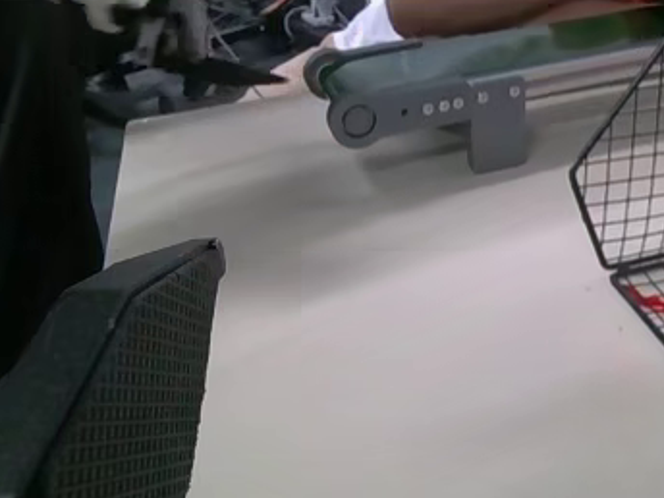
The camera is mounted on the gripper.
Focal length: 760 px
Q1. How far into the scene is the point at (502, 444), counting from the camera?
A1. 32.9cm

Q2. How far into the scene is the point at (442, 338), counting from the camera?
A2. 39.5cm

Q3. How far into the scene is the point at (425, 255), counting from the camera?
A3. 46.4cm

